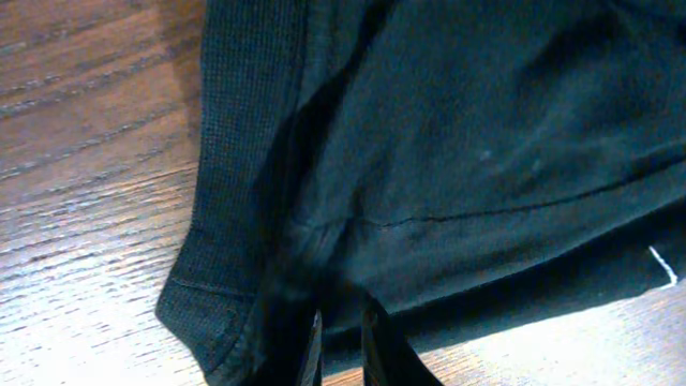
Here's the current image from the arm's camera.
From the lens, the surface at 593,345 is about 142 millimeters away.
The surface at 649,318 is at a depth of 145 millimeters.
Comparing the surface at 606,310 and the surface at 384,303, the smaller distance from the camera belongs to the surface at 384,303.
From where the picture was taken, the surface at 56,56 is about 63 millimeters away.
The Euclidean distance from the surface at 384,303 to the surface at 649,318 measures 126 millimeters.
